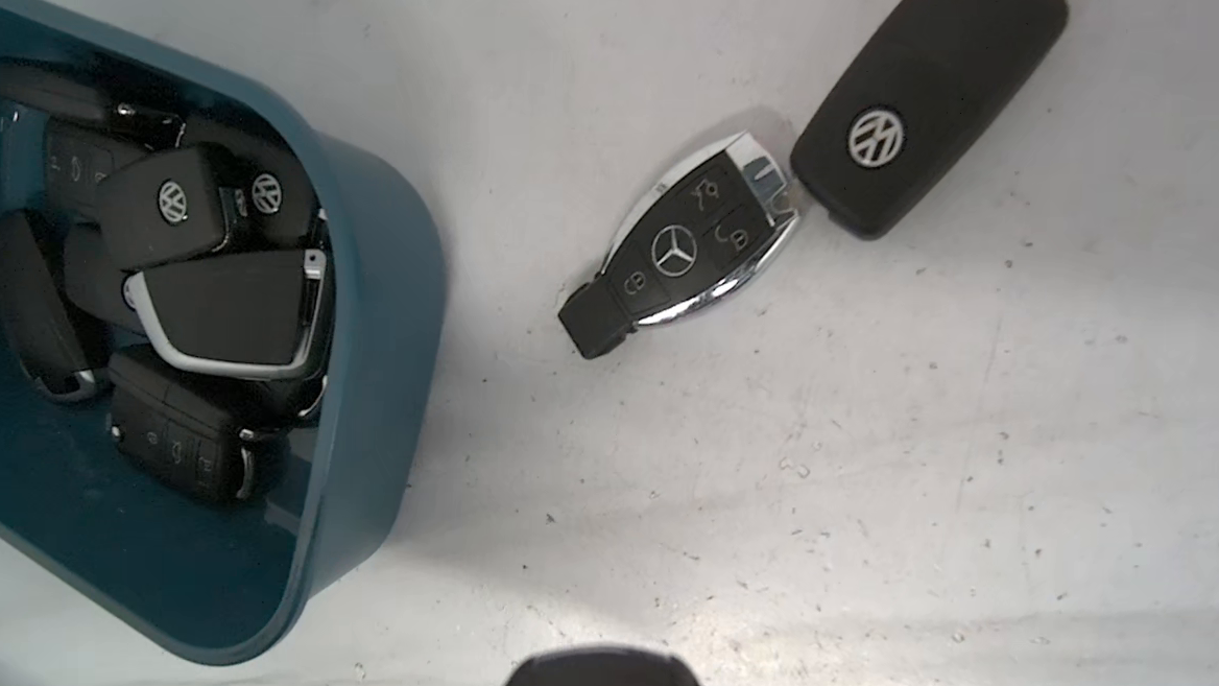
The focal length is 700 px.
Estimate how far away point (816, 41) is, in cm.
18.8
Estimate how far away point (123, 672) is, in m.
0.343
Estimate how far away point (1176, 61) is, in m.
0.162
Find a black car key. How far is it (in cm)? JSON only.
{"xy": [672, 254], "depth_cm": 19.7}
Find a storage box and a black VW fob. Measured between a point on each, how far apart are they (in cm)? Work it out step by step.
Storage box: pixel (376, 379), depth ≈ 20.0 cm
Black VW fob: pixel (930, 108), depth ≈ 16.7 cm
Gap in the image plane ≈ 15.4 cm
Depth gap = 20.0 − 16.7 = 3.3 cm
Straight-line distance = √(gap in the image plane² + depth gap²) = √(15.4² + 3.3²) = 15.7 cm
